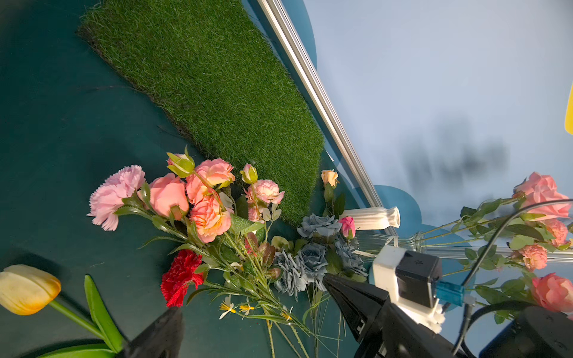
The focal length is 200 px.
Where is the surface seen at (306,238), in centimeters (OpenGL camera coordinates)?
(5.4, -9.5, -44.6)

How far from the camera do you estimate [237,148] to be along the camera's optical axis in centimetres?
36.7

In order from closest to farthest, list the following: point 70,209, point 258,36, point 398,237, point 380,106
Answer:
1. point 70,209
2. point 258,36
3. point 380,106
4. point 398,237

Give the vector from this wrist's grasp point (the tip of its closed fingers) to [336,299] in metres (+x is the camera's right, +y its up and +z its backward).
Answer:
(0.064, -0.067, -0.142)

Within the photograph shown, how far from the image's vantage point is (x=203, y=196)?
0.753ft

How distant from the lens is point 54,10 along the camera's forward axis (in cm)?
22.2

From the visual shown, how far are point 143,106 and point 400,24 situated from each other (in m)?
0.461

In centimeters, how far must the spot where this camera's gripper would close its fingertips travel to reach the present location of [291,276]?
31.3

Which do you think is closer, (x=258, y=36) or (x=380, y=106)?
(x=258, y=36)

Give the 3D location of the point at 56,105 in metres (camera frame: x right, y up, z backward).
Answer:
(-0.245, 0.090, -0.217)

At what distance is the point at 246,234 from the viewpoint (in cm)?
28.6

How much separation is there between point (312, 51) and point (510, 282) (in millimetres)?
700

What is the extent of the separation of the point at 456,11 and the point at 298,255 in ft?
1.598

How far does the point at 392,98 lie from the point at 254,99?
32.7 centimetres

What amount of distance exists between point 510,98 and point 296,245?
50.4 centimetres

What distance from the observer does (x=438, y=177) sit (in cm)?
58.4

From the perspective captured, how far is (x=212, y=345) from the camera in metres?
0.314

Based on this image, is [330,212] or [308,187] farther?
[330,212]

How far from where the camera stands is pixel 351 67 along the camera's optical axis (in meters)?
0.458

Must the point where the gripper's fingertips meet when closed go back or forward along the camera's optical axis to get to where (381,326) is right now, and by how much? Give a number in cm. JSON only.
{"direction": "back", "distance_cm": 1.8}

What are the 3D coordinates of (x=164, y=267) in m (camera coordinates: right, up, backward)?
(-0.163, -0.096, -0.276)

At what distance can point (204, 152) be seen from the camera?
326 mm

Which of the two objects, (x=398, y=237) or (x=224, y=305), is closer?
(x=224, y=305)

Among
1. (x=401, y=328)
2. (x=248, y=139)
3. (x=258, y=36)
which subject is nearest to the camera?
(x=401, y=328)

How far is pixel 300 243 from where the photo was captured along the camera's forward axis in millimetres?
413

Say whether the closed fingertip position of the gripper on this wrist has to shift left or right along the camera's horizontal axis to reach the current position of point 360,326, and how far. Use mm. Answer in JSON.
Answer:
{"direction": "right", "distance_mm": 84}

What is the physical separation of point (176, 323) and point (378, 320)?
3.05 inches
